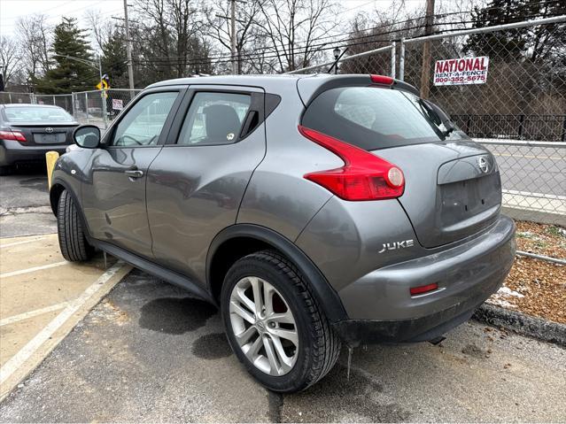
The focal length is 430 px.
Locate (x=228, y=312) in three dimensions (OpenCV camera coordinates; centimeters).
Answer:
(-32, 60, 253)

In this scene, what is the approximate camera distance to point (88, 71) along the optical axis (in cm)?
6144

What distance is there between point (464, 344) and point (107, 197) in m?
2.89

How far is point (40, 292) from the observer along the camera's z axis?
12.2 feet

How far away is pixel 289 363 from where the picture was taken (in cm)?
224

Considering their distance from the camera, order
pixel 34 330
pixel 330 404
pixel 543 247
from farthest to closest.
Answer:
1. pixel 543 247
2. pixel 34 330
3. pixel 330 404

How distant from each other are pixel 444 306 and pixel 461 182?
25.6 inches

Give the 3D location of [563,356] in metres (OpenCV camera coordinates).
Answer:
(1.83, 0.94, 2.79)

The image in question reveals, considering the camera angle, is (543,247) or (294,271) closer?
(294,271)

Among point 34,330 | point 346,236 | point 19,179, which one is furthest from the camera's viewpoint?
point 19,179

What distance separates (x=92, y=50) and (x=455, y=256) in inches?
2906

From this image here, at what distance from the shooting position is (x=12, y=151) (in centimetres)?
849

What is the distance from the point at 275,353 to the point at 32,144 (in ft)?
27.3

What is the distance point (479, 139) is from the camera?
5.04 metres

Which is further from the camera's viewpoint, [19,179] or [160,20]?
[160,20]

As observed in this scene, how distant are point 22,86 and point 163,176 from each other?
8190 cm

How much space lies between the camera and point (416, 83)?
5.73 meters

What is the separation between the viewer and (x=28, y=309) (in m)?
3.41

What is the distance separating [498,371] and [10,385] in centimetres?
289

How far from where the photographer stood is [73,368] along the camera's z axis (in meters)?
2.62

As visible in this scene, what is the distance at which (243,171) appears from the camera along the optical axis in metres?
2.31

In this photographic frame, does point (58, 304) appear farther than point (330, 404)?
Yes

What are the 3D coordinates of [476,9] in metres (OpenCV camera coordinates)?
(9.23, -9.66, 20.39)
